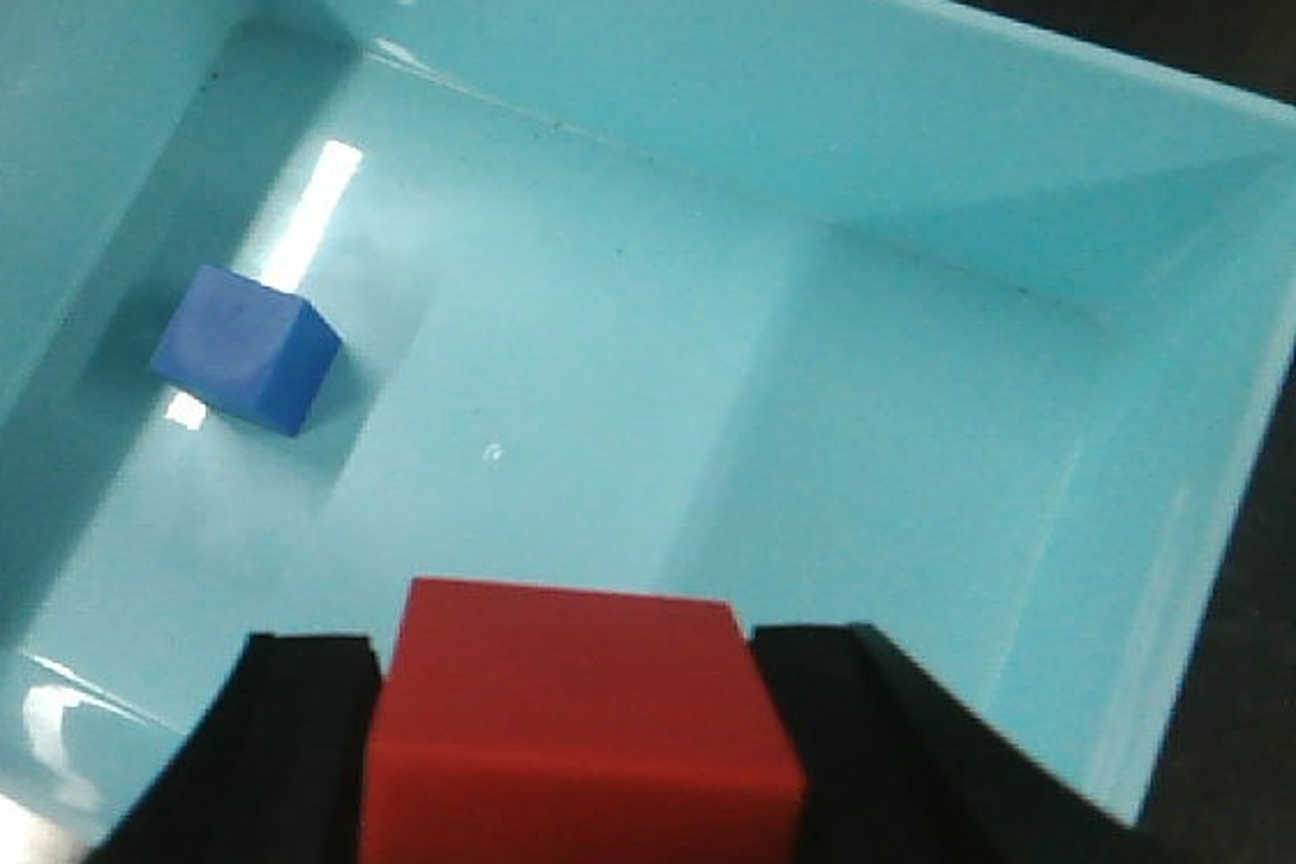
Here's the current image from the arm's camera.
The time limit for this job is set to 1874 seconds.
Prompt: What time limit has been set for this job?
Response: The time limit is 1874 seconds.

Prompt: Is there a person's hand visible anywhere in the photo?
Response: No, there isn't.

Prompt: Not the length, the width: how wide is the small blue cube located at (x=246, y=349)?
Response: 47 mm

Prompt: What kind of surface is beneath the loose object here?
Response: It sits on the smooth, shiny floor of a light blue plastic bin.

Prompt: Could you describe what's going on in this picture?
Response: A black gripper is holding a red block above a light blue plastic bin. Inside the bin, a blue cube rests on the bottom near one side. Bright reflections and soft shadows fall across the shiny plastic.

